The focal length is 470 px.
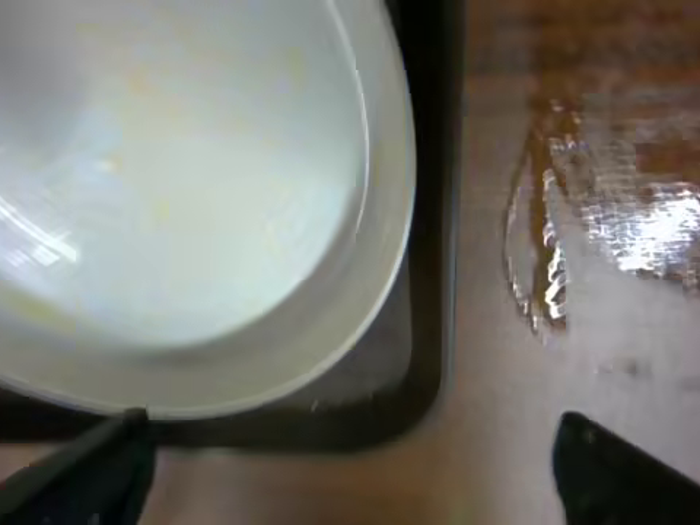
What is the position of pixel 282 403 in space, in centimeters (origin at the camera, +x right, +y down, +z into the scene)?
(-2.9, 6.0, 20.2)

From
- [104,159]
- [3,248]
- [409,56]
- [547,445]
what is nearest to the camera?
[409,56]

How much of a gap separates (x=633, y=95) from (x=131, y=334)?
186 millimetres

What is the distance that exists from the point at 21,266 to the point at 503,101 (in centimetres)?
17.5

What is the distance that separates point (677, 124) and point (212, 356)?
16.9 centimetres

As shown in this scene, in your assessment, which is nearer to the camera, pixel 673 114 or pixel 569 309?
pixel 673 114

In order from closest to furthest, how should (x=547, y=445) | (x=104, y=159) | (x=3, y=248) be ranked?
(x=104, y=159), (x=3, y=248), (x=547, y=445)

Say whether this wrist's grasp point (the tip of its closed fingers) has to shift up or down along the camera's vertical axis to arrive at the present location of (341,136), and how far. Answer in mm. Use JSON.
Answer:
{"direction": "up", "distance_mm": 70}

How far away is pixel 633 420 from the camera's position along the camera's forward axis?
186 mm

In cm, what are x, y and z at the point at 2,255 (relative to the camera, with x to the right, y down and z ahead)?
(-12.7, -0.2, 17.2)

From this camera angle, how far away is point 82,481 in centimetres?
7.2

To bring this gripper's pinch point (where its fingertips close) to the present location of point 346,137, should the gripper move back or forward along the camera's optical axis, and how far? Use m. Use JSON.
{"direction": "forward", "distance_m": 0.038}

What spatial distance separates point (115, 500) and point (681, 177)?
0.515ft

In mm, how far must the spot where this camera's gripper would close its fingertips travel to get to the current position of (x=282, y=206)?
77

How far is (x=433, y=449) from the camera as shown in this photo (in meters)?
0.209

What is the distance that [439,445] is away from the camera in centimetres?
20.7

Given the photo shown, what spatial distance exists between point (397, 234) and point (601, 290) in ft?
0.233

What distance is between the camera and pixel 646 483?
0.066 metres

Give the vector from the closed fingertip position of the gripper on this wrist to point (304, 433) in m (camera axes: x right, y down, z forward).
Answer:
(-0.021, 0.042, 0.117)

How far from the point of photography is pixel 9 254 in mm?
171

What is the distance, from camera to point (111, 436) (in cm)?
8.0

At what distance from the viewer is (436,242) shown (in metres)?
0.151

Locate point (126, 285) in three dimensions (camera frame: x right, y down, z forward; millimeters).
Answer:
(-82, 8, 173)

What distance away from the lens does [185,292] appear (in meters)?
0.172

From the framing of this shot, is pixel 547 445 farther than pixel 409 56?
Yes

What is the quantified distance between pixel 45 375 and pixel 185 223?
9.0 centimetres
